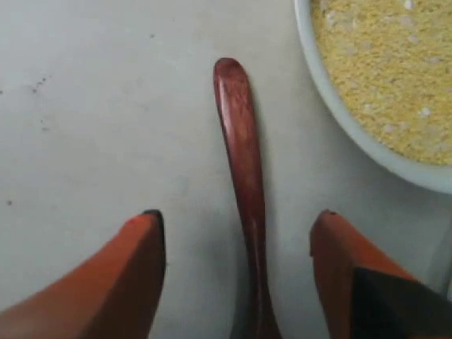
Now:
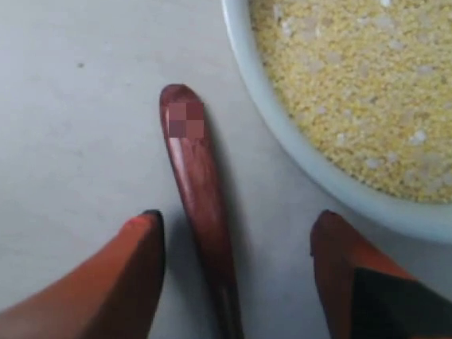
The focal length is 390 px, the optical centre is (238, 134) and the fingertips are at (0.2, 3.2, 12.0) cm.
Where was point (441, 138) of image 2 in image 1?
[441, 114]
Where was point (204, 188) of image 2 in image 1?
[247, 144]
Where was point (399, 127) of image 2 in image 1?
[410, 103]
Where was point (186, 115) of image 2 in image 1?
[236, 84]
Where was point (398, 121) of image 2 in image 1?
[410, 98]
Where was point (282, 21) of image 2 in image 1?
[326, 13]
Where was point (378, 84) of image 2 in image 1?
[397, 69]
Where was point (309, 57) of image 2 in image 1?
[347, 43]
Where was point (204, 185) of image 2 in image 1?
[246, 142]
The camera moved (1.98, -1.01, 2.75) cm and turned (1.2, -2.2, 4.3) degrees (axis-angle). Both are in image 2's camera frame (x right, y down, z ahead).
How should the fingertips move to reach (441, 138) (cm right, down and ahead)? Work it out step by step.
Match in image 1: (441, 114)
Lens distortion: small
With the camera's turn undone = (441, 114) rotated by (-1.2, 2.2, -4.3) degrees = (458, 106)
Disparity in y = 106 - 138 = -32 px
Pixels from centre = 106 - 134 = -28 px
Depth = (focal length * move down - pixels from centre * move ahead) / disparity = (390 * (-1.01) - (-28) * 2.75) / (-32) = (-393.9 - (-77)) / (-32) = -316.9 / (-32) = 9.9 cm
Right of the camera = (x - centre x) * depth / focal length = (441 - 238) * 9.9 / 390 = 5.2 cm
Down from the camera = (y - centre y) * depth / focal length = (138 - 134) * 9.9 / 390 = 0.1 cm
Offset = (right, down, depth) - fingertips = (5.2, 0.1, 9.9) - (0.2, 3.2, 12.0) = (5.0, -3.1, -2.1) cm
Between the fingers? no
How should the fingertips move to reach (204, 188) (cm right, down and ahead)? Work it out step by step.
Match in image 1: (247, 144)
Lens distortion: small
With the camera's turn undone = (247, 144) rotated by (-1.2, 2.2, -4.3) degrees = (263, 151)
Disparity in x = 263 - 204 = 59 px
Pixels from centre = 263 - 238 = 25 px
Depth = (focal length * move right - pixels from centre * move ahead) / disparity = (390 * 1.98 - 25 * 2.75) / 59 = (772.2 - 68.75) / 59 = 703.45 / 59 = 11.9 cm
Right of the camera = (x - centre x) * depth / focal length = (204 - 238) * 11.9 / 390 = -1.0 cm
Down from the camera = (y - centre y) * depth / focal length = (188 - 134) * 11.9 / 390 = 1.6 cm
Offset = (right, down, depth) - fingertips = (-1.0, 1.6, 11.9) - (0.2, 3.2, 12.0) = (-1.2, -1.6, -0.1) cm
Between the fingers? maybe
